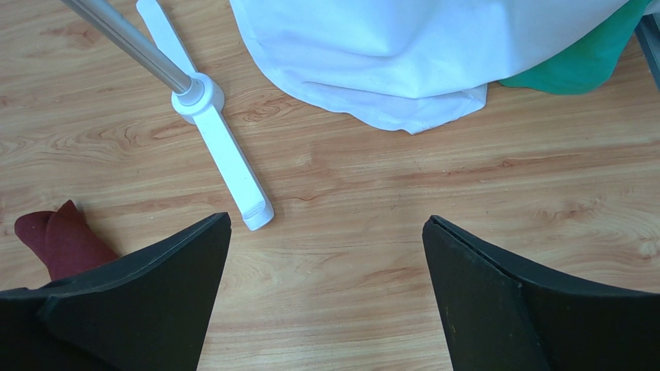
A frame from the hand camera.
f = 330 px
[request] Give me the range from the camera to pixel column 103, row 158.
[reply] 43.1 cm
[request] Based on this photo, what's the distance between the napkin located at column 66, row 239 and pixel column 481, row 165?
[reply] 47.4 cm
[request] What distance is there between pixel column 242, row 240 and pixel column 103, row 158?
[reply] 23.1 cm
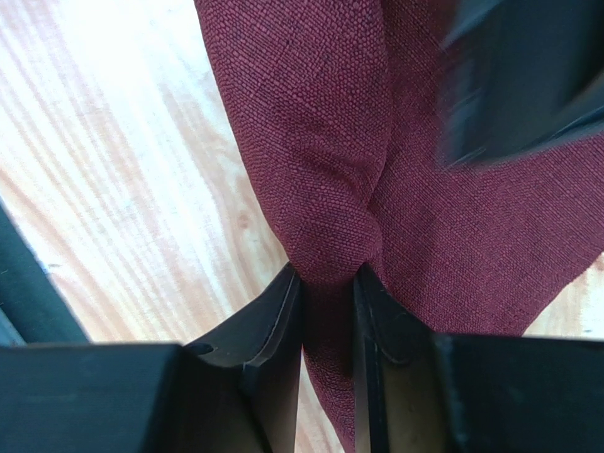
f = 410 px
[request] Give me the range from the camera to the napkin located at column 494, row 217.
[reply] 15.2 cm
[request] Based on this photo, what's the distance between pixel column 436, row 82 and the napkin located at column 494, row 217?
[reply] 5.7 cm
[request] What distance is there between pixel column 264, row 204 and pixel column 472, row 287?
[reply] 9.4 cm
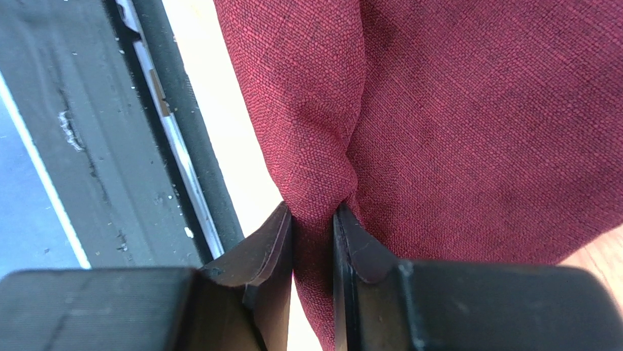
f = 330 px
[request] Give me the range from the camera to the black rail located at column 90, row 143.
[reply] 21.5 cm
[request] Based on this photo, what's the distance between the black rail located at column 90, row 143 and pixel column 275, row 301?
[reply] 19.0 cm
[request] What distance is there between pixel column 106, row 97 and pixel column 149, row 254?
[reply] 10.7 cm
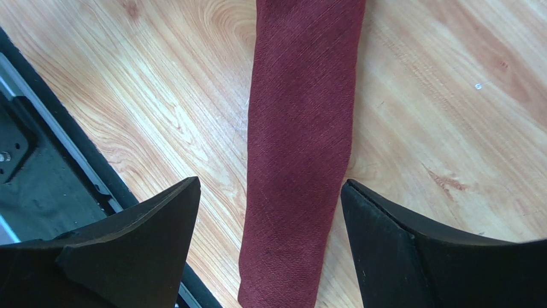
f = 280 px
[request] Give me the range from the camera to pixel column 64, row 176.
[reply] 27.0 cm
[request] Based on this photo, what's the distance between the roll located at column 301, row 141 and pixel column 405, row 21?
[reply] 9.5 cm
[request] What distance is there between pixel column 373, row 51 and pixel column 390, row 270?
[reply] 13.4 cm
